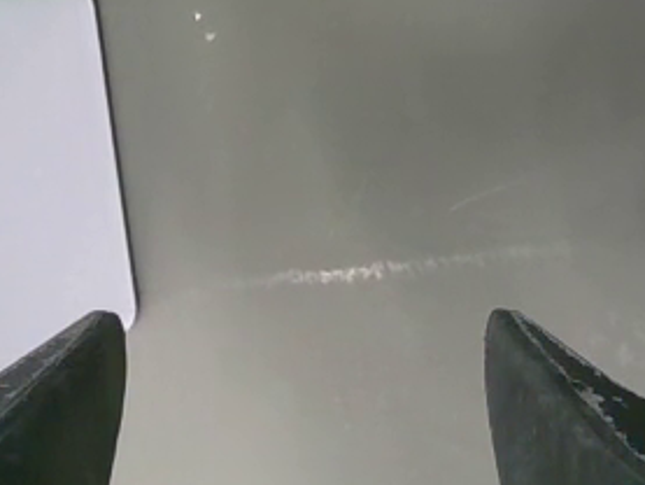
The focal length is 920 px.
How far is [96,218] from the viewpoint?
214 millimetres

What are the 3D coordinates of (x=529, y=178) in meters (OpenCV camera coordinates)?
(0.039, -0.012, 0.171)

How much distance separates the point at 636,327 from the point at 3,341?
0.128m

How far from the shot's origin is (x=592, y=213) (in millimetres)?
167

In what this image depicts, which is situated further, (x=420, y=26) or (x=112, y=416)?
(x=420, y=26)

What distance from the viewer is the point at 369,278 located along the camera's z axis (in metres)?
0.196

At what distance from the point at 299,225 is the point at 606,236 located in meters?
0.066

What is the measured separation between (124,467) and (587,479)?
18.6 cm

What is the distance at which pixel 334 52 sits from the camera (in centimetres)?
18.2

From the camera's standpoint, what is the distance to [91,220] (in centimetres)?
21.3

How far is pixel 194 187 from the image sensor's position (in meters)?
0.211

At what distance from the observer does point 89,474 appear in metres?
0.127

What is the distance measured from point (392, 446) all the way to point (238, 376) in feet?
0.137

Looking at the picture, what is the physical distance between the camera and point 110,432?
138 millimetres

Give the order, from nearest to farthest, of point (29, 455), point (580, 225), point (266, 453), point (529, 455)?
point (29, 455), point (529, 455), point (580, 225), point (266, 453)

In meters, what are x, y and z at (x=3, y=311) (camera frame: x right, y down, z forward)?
(-0.067, 0.014, 0.193)

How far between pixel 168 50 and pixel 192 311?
2.51 inches

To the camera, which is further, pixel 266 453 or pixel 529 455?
pixel 266 453

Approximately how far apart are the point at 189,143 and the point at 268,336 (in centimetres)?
4.9

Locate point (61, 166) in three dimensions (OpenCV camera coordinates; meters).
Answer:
(-0.058, -0.017, 0.202)

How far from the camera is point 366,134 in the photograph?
0.185 m

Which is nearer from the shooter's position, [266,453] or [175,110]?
[175,110]

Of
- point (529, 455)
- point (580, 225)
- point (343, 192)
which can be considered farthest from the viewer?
point (343, 192)
